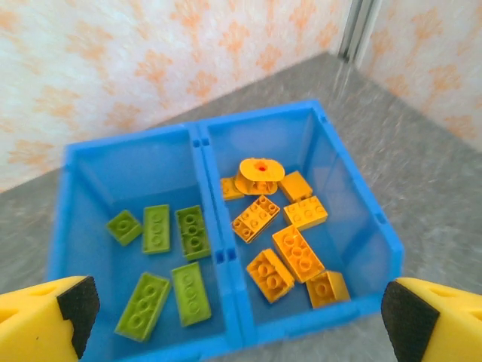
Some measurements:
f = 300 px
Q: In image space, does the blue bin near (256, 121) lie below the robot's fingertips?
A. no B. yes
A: A.
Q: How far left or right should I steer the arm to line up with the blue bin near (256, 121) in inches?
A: right by 0.7 inches
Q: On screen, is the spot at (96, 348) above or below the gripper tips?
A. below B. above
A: A.
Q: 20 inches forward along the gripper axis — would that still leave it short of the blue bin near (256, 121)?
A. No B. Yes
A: A.
